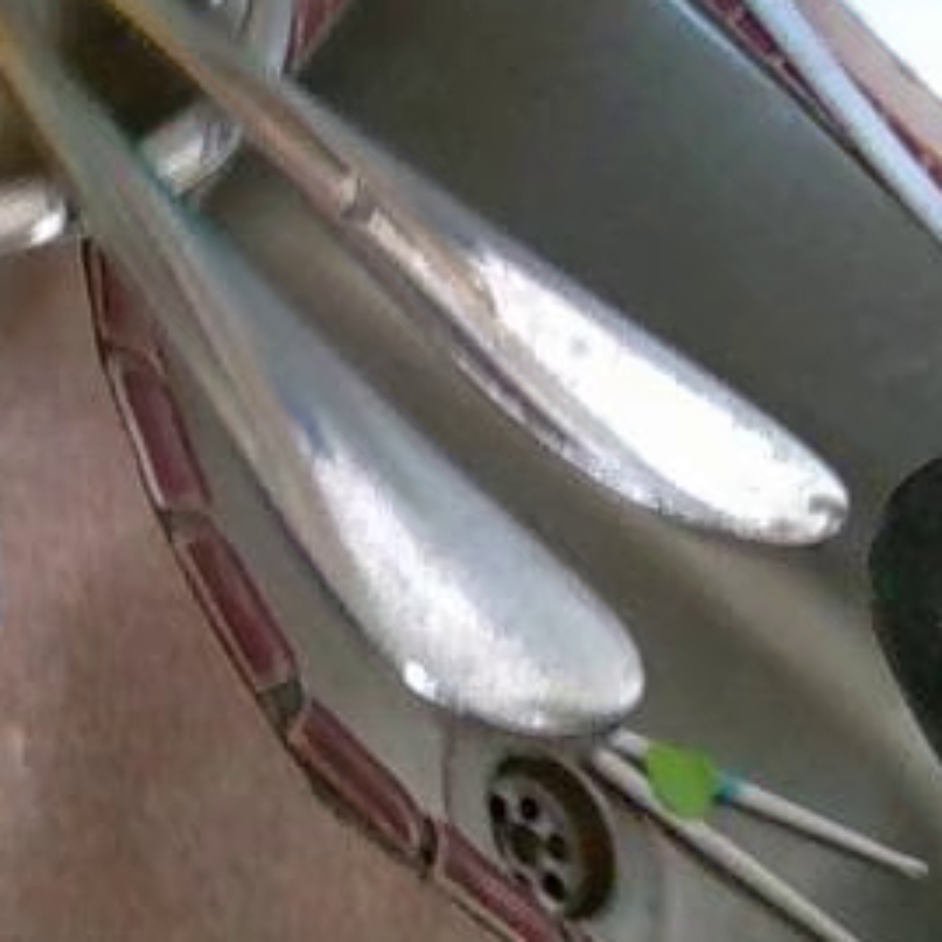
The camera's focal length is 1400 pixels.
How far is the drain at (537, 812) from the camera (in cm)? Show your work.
Physical size ≈ 4.9 cm
Opposite edges: (497, 765), (609, 895)
Size in the image = sqrt((609 - 497)^2 + (895 - 765)^2) = 172 px
Distance from the camera = focal length * physical size / size in the image = 1400 * 4.9 / 172 = 39.9 cm
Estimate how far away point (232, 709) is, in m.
0.136
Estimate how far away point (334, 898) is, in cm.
13.2
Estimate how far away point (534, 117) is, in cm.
41.3
